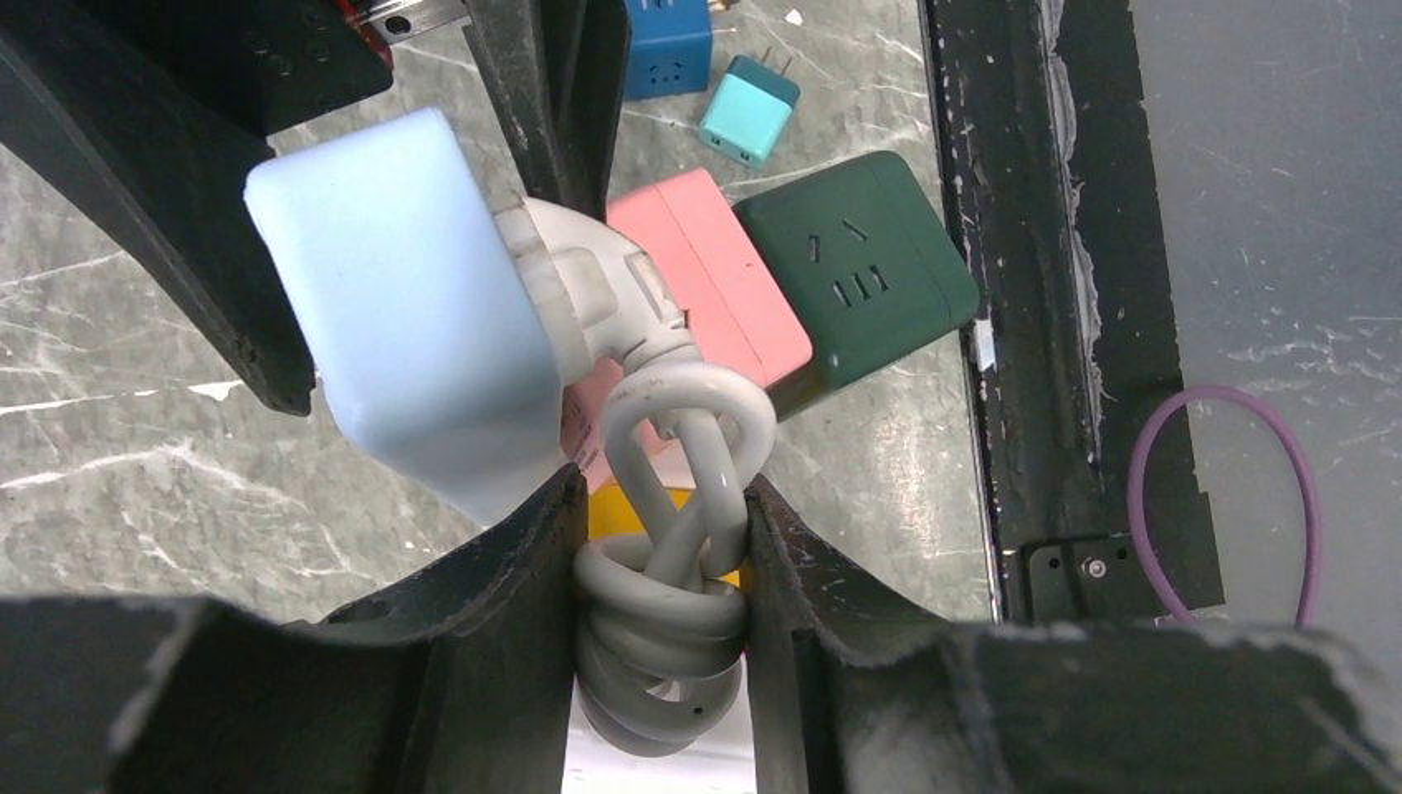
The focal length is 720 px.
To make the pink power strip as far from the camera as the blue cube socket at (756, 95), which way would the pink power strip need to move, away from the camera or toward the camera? away from the camera
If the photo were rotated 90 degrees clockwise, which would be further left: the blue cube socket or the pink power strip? the pink power strip
